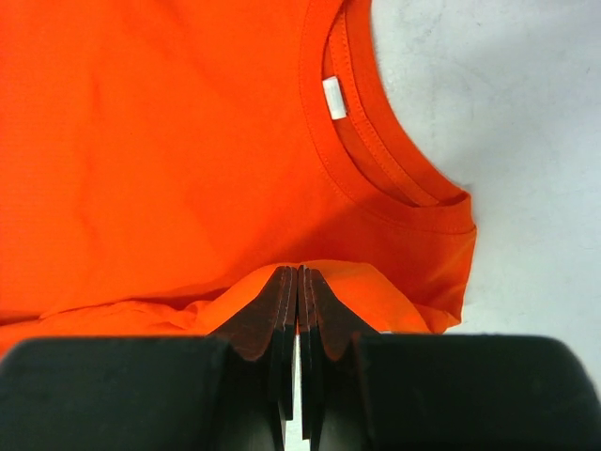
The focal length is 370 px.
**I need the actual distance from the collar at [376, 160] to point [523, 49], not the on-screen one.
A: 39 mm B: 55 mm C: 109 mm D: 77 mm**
C

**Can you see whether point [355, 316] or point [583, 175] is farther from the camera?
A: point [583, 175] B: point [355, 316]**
A

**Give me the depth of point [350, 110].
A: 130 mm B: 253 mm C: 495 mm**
B

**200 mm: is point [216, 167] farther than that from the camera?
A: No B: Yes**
B

